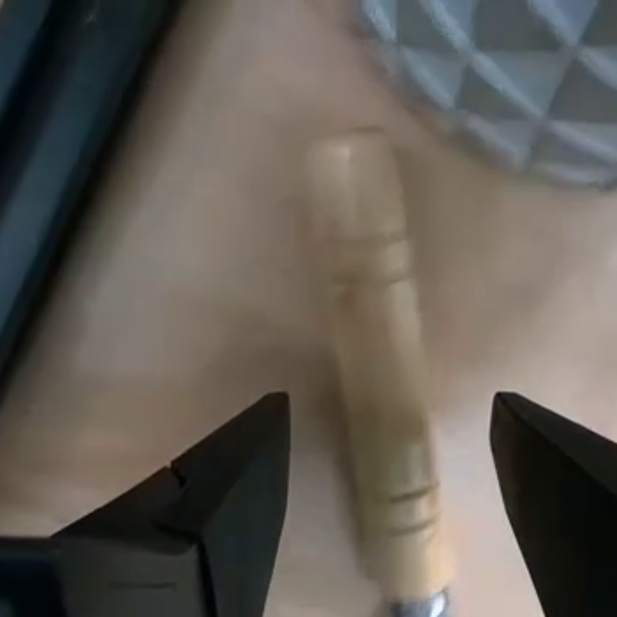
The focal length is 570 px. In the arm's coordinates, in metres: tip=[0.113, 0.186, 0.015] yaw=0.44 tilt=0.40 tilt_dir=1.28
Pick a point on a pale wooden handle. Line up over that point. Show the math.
Pale wooden handle: pixel (378, 406)
Spot straight below the gripper: (360, 404)
Error right in the image ~ 0.004 m
Error up in the image ~ 0.000 m
Image right, in the arm's axes = (cos(yaw), sin(yaw)) = (cos(0.44), sin(0.44)) = (0.905, 0.426)
Image up, in the arm's axes = (-sin(yaw), cos(yaw)) = (-0.426, 0.905)
Move = error right * image right + error up * image up = 0.004 * (0.905, 0.426) + 0.000 * (-0.426, 0.905) = (0.004, 0.002) m
Target = tip + move = (0.113, 0.186) + (0.004, 0.002) = (0.117, 0.188) m
Distance to move = sqrt(0.004**2 + 0.002**2) = 0.004 m
Lined up to begin with (within 0.02 m)? 0.004 < 0.02, so yes
